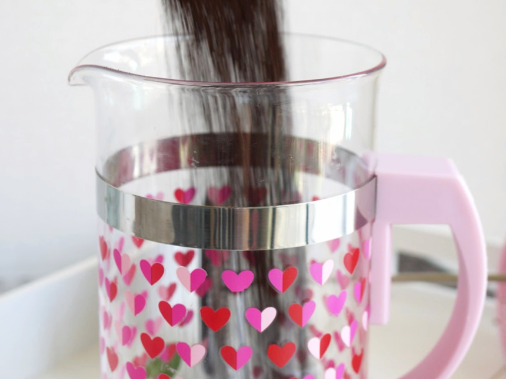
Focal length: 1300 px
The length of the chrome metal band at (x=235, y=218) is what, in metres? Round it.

0.10

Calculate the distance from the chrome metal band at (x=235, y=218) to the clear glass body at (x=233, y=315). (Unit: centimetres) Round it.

4

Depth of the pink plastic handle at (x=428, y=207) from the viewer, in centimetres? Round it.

46

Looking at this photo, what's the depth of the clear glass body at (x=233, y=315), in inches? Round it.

18

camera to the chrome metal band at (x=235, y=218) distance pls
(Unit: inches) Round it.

17

